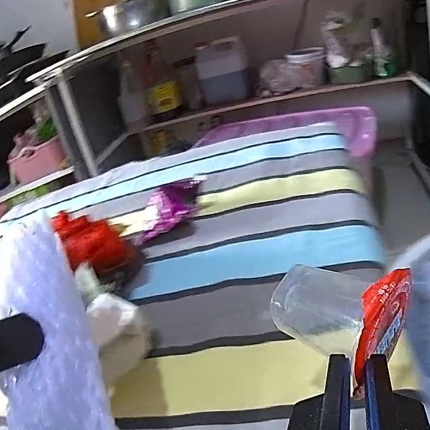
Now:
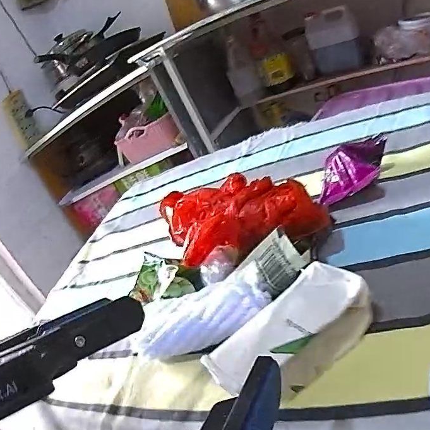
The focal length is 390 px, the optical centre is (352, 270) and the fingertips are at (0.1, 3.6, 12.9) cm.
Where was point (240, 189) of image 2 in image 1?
[64, 225]
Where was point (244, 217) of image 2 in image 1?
[64, 251]
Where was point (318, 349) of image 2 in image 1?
[99, 370]
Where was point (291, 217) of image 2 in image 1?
[100, 252]
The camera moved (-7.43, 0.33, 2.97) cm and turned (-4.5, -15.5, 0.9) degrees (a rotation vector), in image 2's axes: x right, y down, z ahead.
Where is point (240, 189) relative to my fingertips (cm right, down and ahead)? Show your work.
Match in image 1: (64, 225)
Lens distortion: too large to triangulate
Depth ≈ 25.0 cm
Right of the camera ≈ -7.6 cm
Down from the camera ≈ -5.4 cm
Offset = (right, down, depth) − fingertips = (-7.6, -5.4, 25.0) − (0.1, 3.6, 12.9) = (-7.7, -9.0, 12.1) cm
Would the fingertips close on that exact spot? no
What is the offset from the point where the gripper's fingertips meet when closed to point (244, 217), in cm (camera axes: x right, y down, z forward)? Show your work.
Match in image 1: (64, 251)
Lens distortion: too large to triangulate
Depth ≈ 24.4 cm
Right of the camera ≈ -7.1 cm
Down from the camera ≈ -3.4 cm
Offset = (right, down, depth) − fingertips = (-7.1, -3.4, 24.4) − (0.1, 3.6, 12.9) = (-7.2, -7.0, 11.5) cm
Would the fingertips close on that exact spot? no
